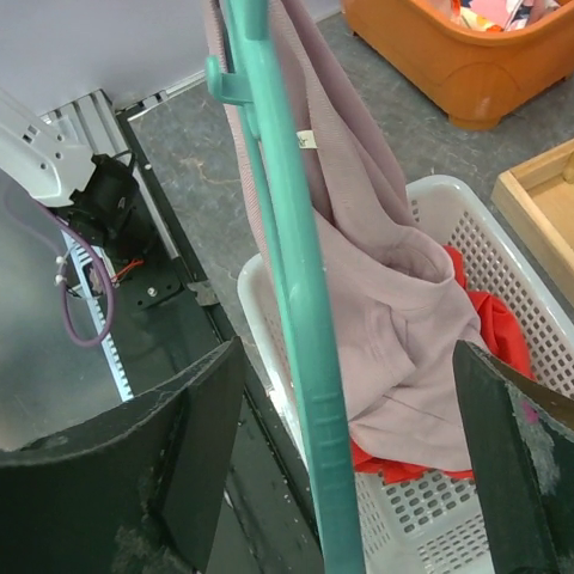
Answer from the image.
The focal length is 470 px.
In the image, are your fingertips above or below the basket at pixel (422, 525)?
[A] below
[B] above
B
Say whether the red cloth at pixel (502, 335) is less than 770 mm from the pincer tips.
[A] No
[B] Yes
B
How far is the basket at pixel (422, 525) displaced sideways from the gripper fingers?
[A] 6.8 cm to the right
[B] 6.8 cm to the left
A
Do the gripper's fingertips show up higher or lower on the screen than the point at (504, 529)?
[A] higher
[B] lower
A
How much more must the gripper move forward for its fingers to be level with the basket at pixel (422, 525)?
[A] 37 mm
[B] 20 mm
A
